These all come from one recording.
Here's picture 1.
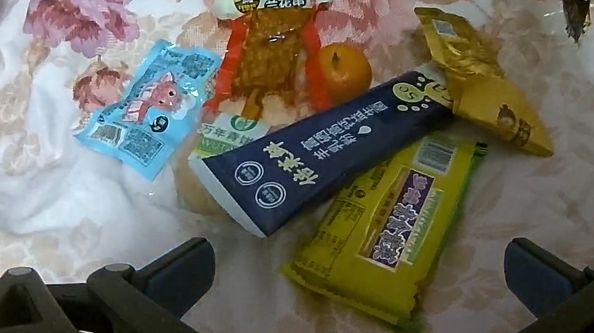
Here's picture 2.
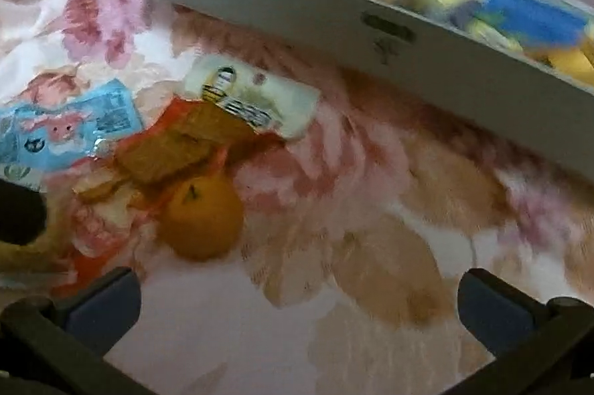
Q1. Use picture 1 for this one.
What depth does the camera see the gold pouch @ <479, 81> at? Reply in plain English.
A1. Estimated at 227 mm.

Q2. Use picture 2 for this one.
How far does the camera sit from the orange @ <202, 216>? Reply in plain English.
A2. Approximately 199 mm.

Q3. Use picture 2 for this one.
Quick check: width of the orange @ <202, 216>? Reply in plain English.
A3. That'd be about 41 mm.

